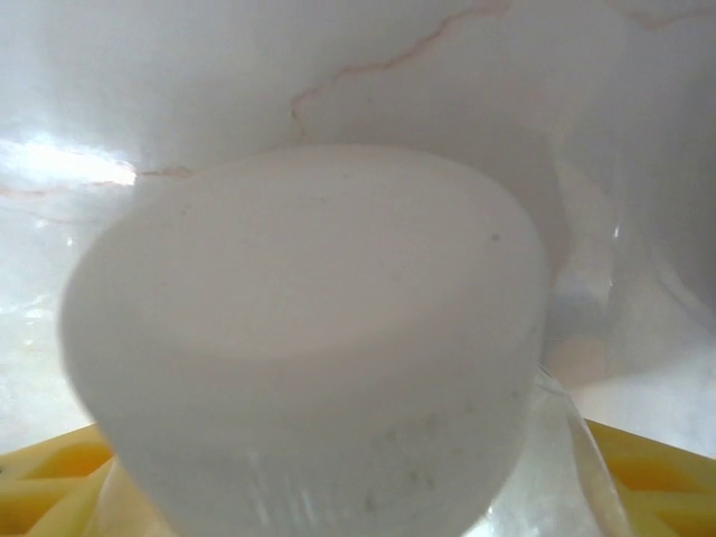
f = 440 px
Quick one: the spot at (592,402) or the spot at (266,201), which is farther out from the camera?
spot at (592,402)
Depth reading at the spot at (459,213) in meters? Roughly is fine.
0.07
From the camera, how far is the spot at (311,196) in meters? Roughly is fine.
0.07
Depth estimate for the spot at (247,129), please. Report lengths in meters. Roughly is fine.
0.06
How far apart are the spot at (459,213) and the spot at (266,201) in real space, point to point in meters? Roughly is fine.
0.03
